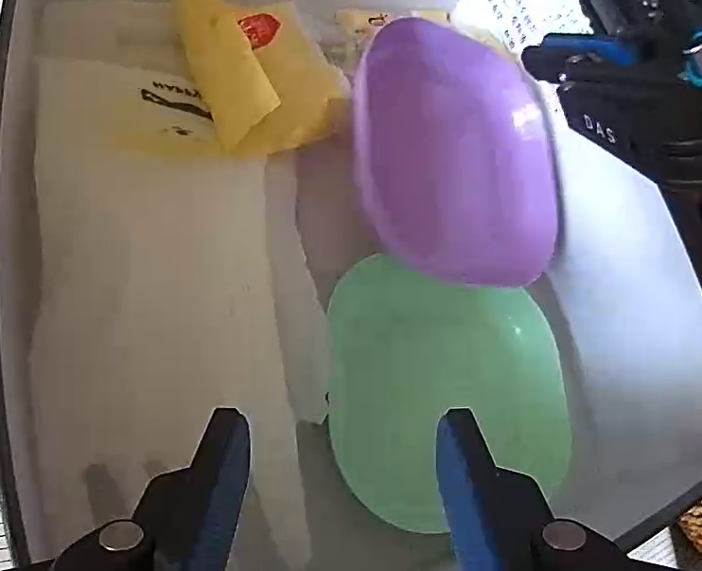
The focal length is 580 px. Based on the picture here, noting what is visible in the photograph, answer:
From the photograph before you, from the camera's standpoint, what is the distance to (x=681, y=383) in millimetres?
254

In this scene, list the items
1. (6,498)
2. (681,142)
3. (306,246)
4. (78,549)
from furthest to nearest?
(306,246) > (681,142) > (6,498) > (78,549)

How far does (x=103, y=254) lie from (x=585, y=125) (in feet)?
0.606

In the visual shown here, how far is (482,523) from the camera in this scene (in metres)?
0.085

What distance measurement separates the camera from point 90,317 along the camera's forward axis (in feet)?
0.559

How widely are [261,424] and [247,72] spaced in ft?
0.461

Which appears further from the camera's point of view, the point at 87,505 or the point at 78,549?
the point at 87,505

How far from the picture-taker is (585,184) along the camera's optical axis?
30.0cm

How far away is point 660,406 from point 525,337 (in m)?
0.082

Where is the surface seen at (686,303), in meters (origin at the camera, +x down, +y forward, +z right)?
(0.009, 0.249, 0.162)

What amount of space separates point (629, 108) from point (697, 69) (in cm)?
4.0

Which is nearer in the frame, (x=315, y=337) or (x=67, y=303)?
(x=67, y=303)

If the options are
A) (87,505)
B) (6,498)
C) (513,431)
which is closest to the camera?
(6,498)

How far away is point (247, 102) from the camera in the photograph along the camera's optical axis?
8.86 inches

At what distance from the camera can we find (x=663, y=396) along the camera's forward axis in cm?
26.4

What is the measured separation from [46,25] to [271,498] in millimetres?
252

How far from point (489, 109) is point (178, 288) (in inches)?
7.16

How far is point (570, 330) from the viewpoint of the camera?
1.005 feet

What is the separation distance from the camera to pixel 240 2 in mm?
306

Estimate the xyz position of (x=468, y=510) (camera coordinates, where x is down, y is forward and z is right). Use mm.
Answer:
(38, 91, 20)

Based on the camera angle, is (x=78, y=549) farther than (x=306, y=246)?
No

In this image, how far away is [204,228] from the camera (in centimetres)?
19.8

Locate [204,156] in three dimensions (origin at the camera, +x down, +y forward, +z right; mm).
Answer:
(-51, 222, -58)
